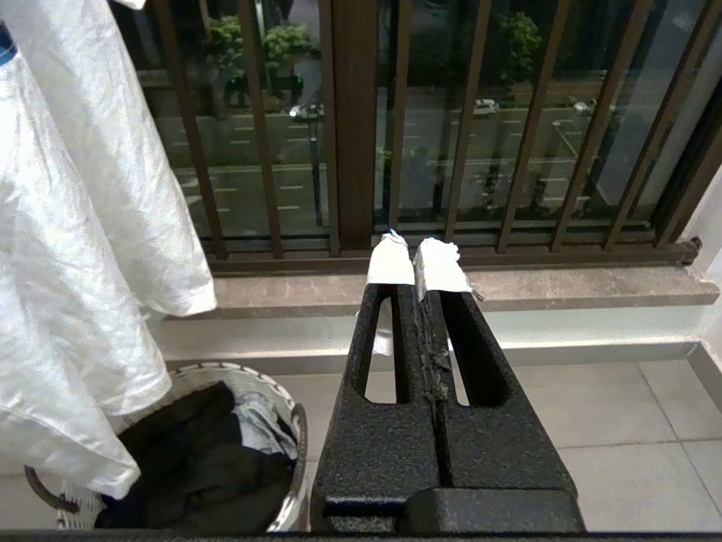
what's the real distance the surface at (177, 142) to the surface at (539, 154)
Give it in millimeters. Answer in a sentence.
The direct distance between the surface at (177, 142) and the surface at (539, 154) works out to 711 millimetres.
Of the surface at (539, 154) and the surface at (492, 38), which one is farther from the camera? Answer in a sentence.
When the surface at (492, 38) and the surface at (539, 154) are compared by camera distance, the farther is the surface at (539, 154).
What's the camera depth reading for the surface at (524, 30), in millimeters? Answer in a sentence.
Measured from the camera, the surface at (524, 30) is 803 millimetres away.
If I'm looking through this camera, how far away is the surface at (360, 220), in millimeters? Answer in a sentence.
The z-distance from the camera to the surface at (360, 220) is 1063 millimetres.
quick q: the surface at (177, 142) under 2000 millimetres from the cam? (Y/N)
Y
How far does the camera sit from the surface at (192, 408), in millimeters? Answer in a sentence.
Seen from the camera, the surface at (192, 408) lies at a depth of 880 millimetres.
